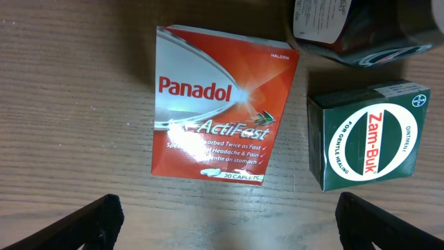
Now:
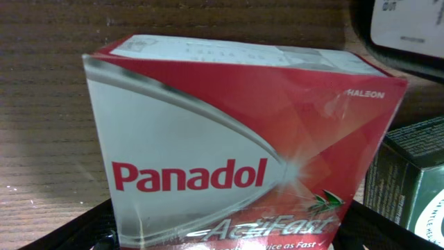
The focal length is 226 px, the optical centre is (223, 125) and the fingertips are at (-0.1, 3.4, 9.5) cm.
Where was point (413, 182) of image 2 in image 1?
[321, 120]
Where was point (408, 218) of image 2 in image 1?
[323, 147]
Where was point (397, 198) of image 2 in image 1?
[318, 135]
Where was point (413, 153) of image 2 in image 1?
[323, 103]
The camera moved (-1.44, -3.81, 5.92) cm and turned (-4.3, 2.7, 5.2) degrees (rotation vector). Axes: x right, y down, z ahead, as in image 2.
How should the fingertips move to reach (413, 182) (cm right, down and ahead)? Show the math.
Same point in image 1: (321, 120)
Lens distortion: small
With the camera's turn undone = (321, 120) rotated by (4.3, -2.7, -5.2) degrees = (308, 95)
Parallax in x = 308 - 413 = -105 px
Pixels from centre = 308 - 223 = 85 px
Depth = (focal length * move right - pixels from centre * move ahead) / parallax = (226 * (-1.44) - 85 * 5.92) / (-105) = (-325.44 - 503.2) / (-105) = -828.64 / (-105) = 7.9 cm
Right of the camera = (x - centre x) * depth / focal length = (413 - 223) * 7.9 / 226 = 6.6 cm
Down from the camera = (y - centre y) * depth / focal length = (182 - 125) * 7.9 / 226 = 2.0 cm
From the fingertips = (right, down, depth) - fingertips = (6.6, 2.0, 7.9) - (-0.1, 3.4, 9.5) = (6.7, -1.4, -1.6) cm
Between the fingers? no
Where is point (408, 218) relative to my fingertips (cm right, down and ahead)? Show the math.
Same point in image 1: (323, 147)
Lens distortion: small
With the camera's turn undone = (323, 147) rotated by (4.3, -2.7, -5.2) degrees = (311, 121)
Parallax in x = 311 - 408 = -97 px
Pixels from centre = 311 - 223 = 88 px
Depth = (focal length * move right - pixels from centre * move ahead) / parallax = (226 * (-1.44) - 88 * 5.92) / (-97) = (-325.44 - 520.96) / (-97) = -846.4 / (-97) = 8.7 cm
Right of the camera = (x - centre x) * depth / focal length = (408 - 223) * 8.7 / 226 = 7.1 cm
Down from the camera = (y - centre y) * depth / focal length = (218 - 125) * 8.7 / 226 = 3.6 cm
From the fingertips = (right, down, depth) - fingertips = (7.1, 3.6, 8.7) - (-0.1, 3.4, 9.5) = (7.2, 0.2, -0.8) cm
Between the fingers? no
